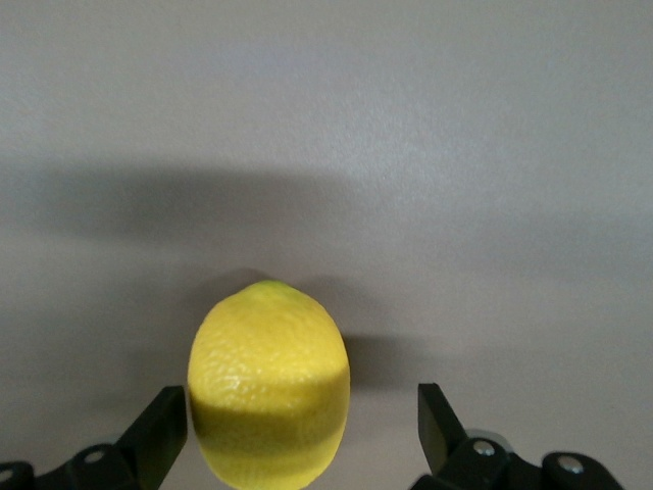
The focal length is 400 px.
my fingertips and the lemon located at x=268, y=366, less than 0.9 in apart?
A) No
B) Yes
A
